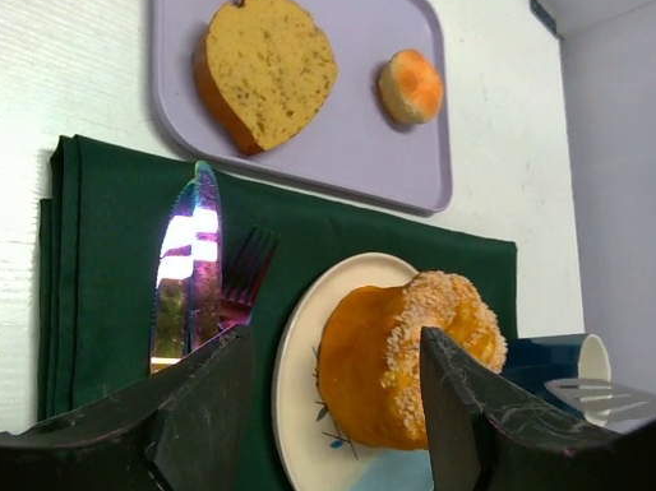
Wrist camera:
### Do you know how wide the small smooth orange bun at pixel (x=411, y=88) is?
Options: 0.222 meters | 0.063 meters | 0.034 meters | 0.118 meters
0.063 meters

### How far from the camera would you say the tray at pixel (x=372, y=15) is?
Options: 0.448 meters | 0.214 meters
0.448 meters

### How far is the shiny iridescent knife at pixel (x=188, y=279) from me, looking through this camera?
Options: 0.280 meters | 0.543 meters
0.280 meters

